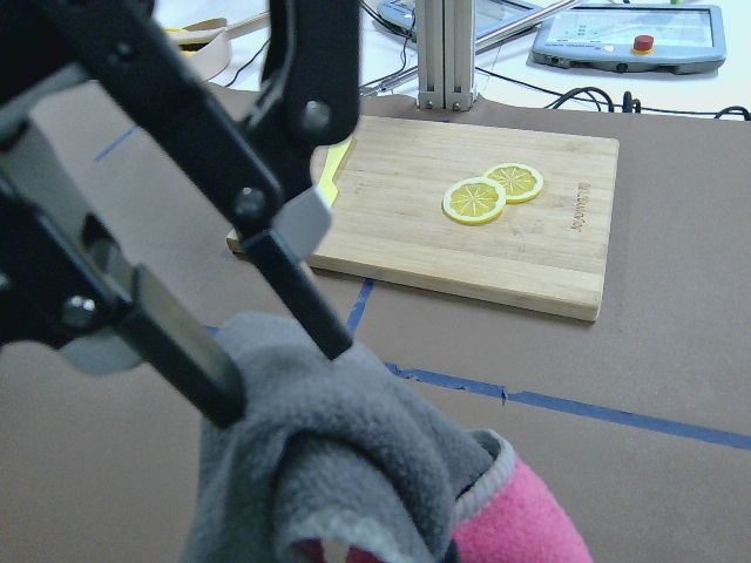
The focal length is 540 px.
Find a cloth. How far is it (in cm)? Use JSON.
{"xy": [337, 452], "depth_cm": 12.3}
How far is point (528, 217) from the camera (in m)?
0.483
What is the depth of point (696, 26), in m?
0.900
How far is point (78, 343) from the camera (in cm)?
11.2
